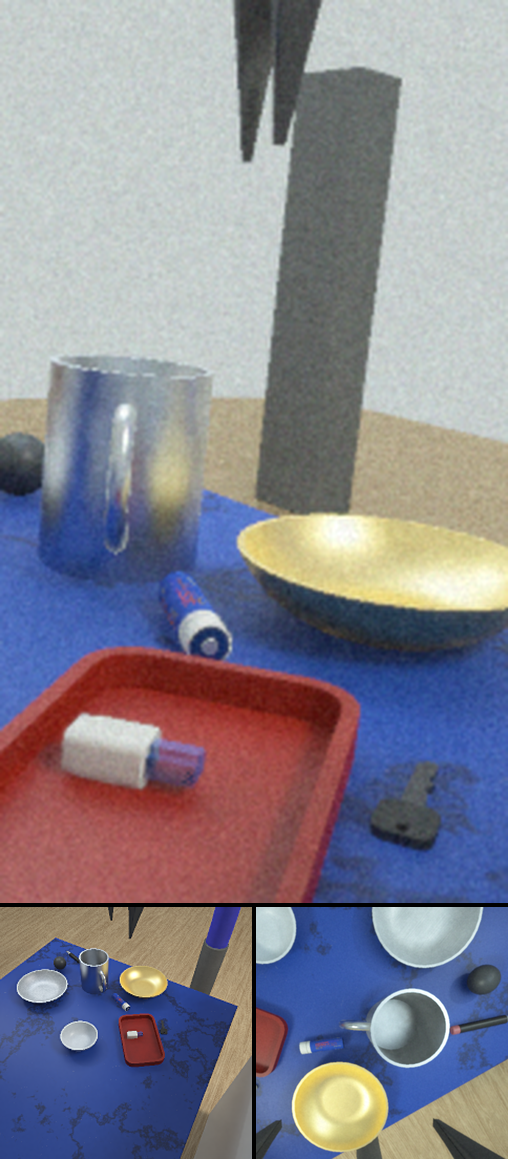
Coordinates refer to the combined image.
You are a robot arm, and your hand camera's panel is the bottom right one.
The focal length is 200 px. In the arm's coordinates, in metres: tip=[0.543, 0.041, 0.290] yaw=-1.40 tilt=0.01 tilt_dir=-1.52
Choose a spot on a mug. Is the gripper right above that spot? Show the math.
Mug: pixel (405, 1027)
Where the gripper would land: (354, 1054)
Gap right in the image: about 0.078 m
Gap up in the image: about 0.042 m
Image right, in the arm's axes = (cos(yaw), sin(yaw)) = (cos(-1.40), sin(-1.40)) = (0.170, -0.985)
Image up, in the arm's axes = (-sin(yaw), cos(yaw)) = (0.985, 0.170)
Move = gap right * image right + gap up * image up = 0.078 * (0.170, -0.985) + 0.042 * (0.985, 0.170) = (0.055, -0.070) m
New position = tip + move = (0.543, 0.041) + (0.055, -0.070) = (0.598, -0.029) m
Length of the move = sqrt(0.055^2 + (-0.070)^2) = 0.089 m
Lined up (within 0.02 m)? 0.089 >= 0.02, so no
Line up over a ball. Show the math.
Ball: pixel (483, 979)
Where the gripper would land: (354, 1054)
Gap right in the image: about 0.170 m
Gap up in the image: about 0.105 m
Image right, in the arm's axes = (cos(yaw), sin(yaw)) = (cos(-1.40), sin(-1.40)) = (0.170, -0.985)
Image up, in the arm's axes = (-sin(yaw), cos(yaw)) = (0.985, 0.170)
Move = gap right * image right + gap up * image up = 0.170 * (0.170, -0.985) + 0.105 * (0.985, 0.170) = (0.132, -0.150) m
New position = tip + move = (0.543, 0.041) + (0.132, -0.150) = (0.675, -0.109) m
Length of the move = sqrt(0.132^2 + (-0.150)^2) = 0.200 m
Already lined up (within 0.02 m)? 0.200 >= 0.02, so no
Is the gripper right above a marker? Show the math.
Marker: pixel (482, 1024)
Where the gripper would land: (354, 1054)
Gap right in the image: about 0.189 m
Gap up in the image: about 0.045 m
Image right, in the arm's axes = (cos(yaw), sin(yaw)) = (cos(-1.40), sin(-1.40)) = (0.170, -0.985)
Image up, in the arm's axes = (-sin(yaw), cos(yaw)) = (0.985, 0.170)
Move = gap right * image right + gap up * image up = 0.189 * (0.170, -0.985) + 0.045 * (0.985, 0.170) = (0.076, -0.179) m
New position = tip + move = (0.543, 0.041) + (0.076, -0.179) = (0.619, -0.138) m
Length of the move = sqrt(0.076^2 + (-0.179)^2) = 0.194 m
Lined up (within 0.02 m)? 0.194 >= 0.02, so no
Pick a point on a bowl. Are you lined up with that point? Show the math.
Bowl: pixel (340, 1106)
Where the gripper would land: (354, 1054)
Gap right in the image: about -0.025 m
Gap up in the image: about -0.085 m
Image right, in the arm's axes = (cos(yaw), sin(yaw)) = (cos(-1.40), sin(-1.40)) = (0.170, -0.985)
Image up, in the arm's axes = (-sin(yaw), cos(yaw)) = (0.985, 0.170)
Move = gap right * image right + gap up * image up = -0.025 * (0.170, -0.985) + (-0.085) * (0.985, 0.170) = (-0.088, 0.010) m
New position = tip + move = (0.543, 0.041) + (-0.088, 0.010) = (0.455, 0.051) m
Length of the move = sqrt((-0.088)^2 + 0.010^2) = 0.089 m
Lined up (within 0.02 m)? 0.089 >= 0.02, so no
